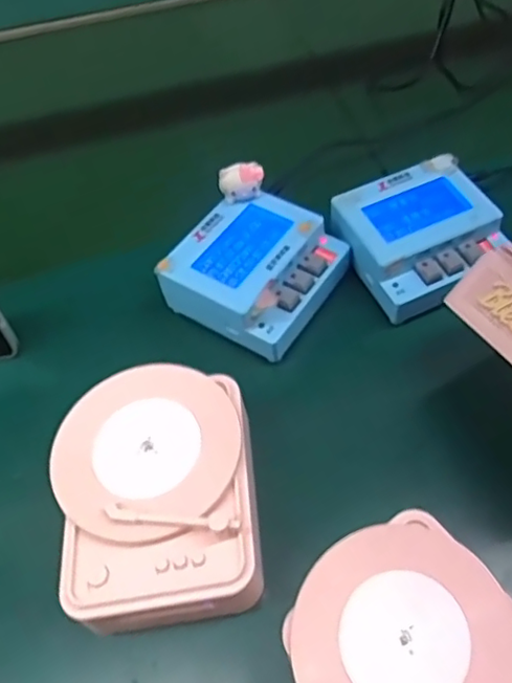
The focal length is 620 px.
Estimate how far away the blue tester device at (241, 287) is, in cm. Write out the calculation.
Edges: (301, 206), (209, 329)
True span ≈ 10.9 cm
Apparent span = √((301 − 209)² + (329 − 206)²) = 154 px
Depth = focal length × true span ÷ apparent span = 620 × 10.9 ÷ 154 = 43.9 cm
